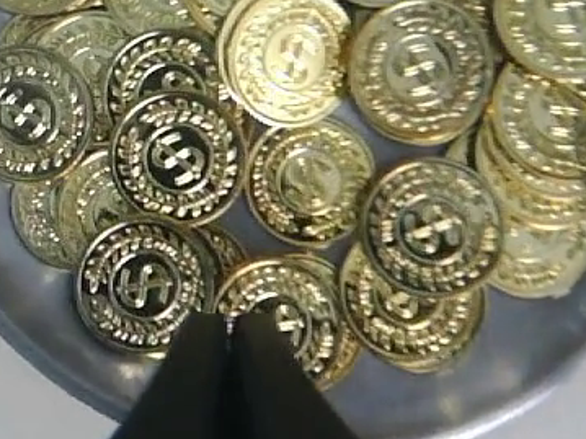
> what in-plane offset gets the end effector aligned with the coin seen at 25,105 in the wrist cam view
4.9 cm left, then 1.5 cm up
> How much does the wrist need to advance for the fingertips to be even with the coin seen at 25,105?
9.0 cm
